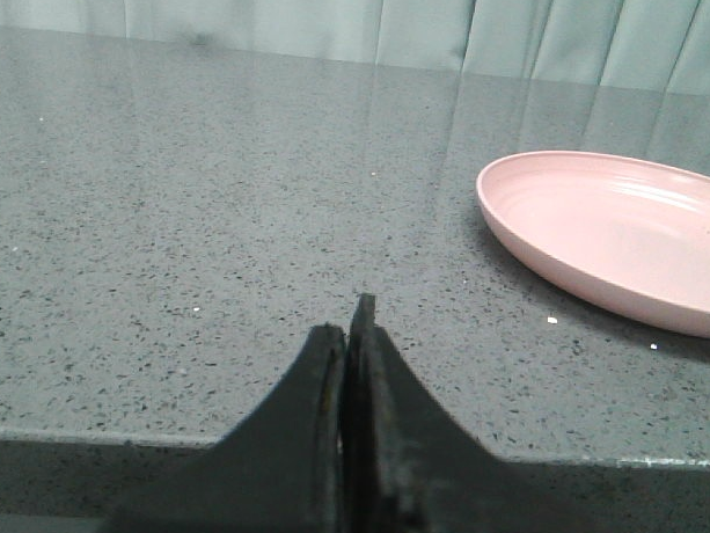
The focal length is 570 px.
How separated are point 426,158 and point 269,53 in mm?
387

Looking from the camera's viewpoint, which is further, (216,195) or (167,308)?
(216,195)

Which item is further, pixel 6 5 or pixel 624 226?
pixel 6 5

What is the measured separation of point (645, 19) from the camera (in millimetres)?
726

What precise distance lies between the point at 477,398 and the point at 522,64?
0.648m

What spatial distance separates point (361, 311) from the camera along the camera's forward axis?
0.402 feet

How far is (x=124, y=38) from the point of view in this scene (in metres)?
0.722

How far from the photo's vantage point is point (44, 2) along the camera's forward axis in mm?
700

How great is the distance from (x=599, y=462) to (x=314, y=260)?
15.6 centimetres

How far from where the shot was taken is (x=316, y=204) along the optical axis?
349 mm

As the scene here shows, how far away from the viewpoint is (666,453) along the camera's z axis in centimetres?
20.2

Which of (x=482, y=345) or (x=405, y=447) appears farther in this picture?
(x=482, y=345)

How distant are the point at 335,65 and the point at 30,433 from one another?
2.055 ft

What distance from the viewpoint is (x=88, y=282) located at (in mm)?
255

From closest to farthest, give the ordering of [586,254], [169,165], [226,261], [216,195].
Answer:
[226,261]
[586,254]
[216,195]
[169,165]

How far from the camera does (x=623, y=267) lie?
31.5 centimetres

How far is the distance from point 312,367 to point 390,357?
1.4cm

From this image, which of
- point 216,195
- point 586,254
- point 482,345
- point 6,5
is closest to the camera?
point 482,345

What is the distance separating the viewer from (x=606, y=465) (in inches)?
7.71

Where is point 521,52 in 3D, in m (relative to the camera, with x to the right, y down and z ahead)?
(0.221, -0.283, 0.743)

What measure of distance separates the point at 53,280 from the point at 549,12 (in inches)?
27.08

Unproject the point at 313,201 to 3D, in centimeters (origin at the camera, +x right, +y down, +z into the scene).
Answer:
(-2.6, -4.1, 35.4)

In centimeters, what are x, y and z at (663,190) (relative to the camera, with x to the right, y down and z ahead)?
(21.2, -5.2, 39.2)
